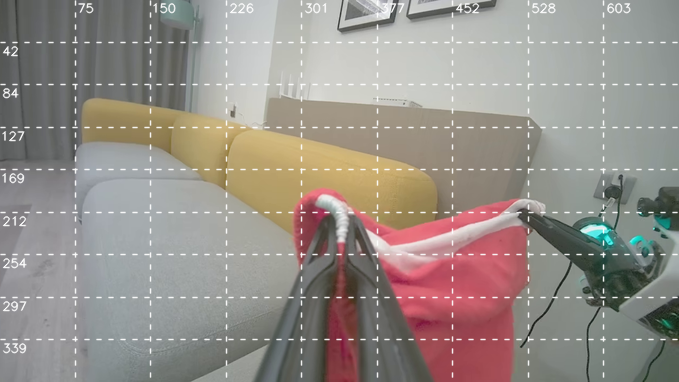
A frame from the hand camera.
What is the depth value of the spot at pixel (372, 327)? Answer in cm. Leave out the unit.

6.2

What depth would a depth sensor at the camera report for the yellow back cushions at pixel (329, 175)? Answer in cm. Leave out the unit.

89.4

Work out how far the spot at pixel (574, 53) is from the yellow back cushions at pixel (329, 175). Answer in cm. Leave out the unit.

95.0

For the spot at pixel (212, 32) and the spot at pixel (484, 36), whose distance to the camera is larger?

spot at pixel (212, 32)

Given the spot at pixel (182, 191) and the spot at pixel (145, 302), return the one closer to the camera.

spot at pixel (145, 302)

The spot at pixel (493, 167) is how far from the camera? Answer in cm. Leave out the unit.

80.6

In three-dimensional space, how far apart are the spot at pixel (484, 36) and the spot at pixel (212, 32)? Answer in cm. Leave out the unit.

241.0

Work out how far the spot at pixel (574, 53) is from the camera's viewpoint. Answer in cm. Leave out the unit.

85.4

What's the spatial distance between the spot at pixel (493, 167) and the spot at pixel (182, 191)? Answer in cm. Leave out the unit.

118.6

